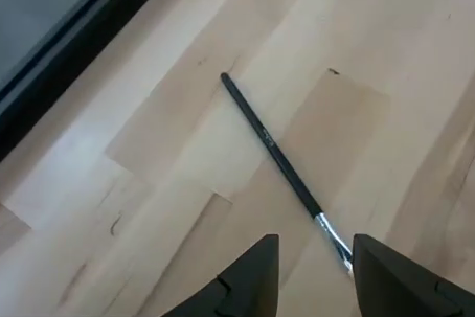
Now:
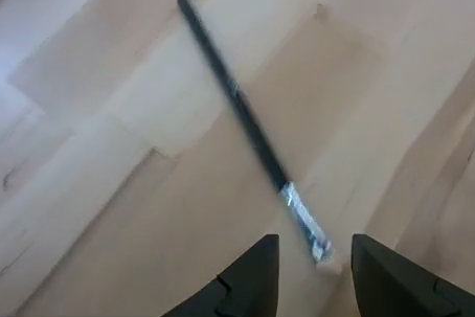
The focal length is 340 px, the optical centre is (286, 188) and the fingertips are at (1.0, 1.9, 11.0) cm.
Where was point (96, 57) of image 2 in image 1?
[165, 127]
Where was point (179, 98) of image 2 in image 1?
[229, 153]
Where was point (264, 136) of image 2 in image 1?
[298, 176]
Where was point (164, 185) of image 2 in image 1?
[225, 221]
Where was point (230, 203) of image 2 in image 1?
[276, 231]
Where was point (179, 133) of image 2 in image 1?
[232, 180]
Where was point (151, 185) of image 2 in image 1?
[215, 222]
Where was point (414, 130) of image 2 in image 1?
[418, 157]
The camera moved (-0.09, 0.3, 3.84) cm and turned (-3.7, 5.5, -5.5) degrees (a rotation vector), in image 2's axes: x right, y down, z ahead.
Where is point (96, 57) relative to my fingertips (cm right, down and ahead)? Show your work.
In image 1: (165, 127)
Lens distortion: small
Corrected for the turn = (165, 127) rotated by (3.7, -5.5, 5.5) degrees = (133, 87)
Disparity in x = 133 - 96 = 37 px
Pixels from centre = 133 - 286 = -153 px
Depth = (focal length * move right - pixels from centre * move ahead) / disparity = (340 * (-0.09) - (-153) * 3.84) / 37 = (-30.6 - (-587.52)) / 37 = 556.92 / 37 = 15.1 cm
Right of the camera = (x - centre x) * depth / focal length = (96 - 286) * 15.1 / 340 = -8.4 cm
Down from the camera = (y - centre y) * depth / focal length = (57 - 188) * 15.1 / 340 = -5.8 cm
Offset = (right, down, depth) - fingertips = (-8.4, -5.8, 15.1) - (1.0, 1.9, 11.0) = (-9.4, -7.7, 4.1) cm
Between the fingers? no
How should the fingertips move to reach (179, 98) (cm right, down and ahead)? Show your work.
In image 1: (229, 153)
Lens distortion: small
Corrected for the turn = (229, 153) rotated by (3.7, -5.5, 5.5) degrees = (199, 123)
Disparity in y = 123 - 98 = 25 px
Pixels from centre = 123 - 188 = -65 px
Depth = (focal length * move down - pixels from centre * move ahead) / disparity = (340 * 0.3 - (-65) * 3.84) / 25 = (102 - (-249.6)) / 25 = 351.6 / 25 = 14.1 cm
Right of the camera = (x - centre x) * depth / focal length = (179 - 286) * 14.1 / 340 = -4.4 cm
Down from the camera = (y - centre y) * depth / focal length = (98 - 188) * 14.1 / 340 = -3.7 cm
Offset = (right, down, depth) - fingertips = (-4.4, -3.7, 14.1) - (1.0, 1.9, 11.0) = (-5.4, -5.6, 3.1) cm
Between the fingers? no
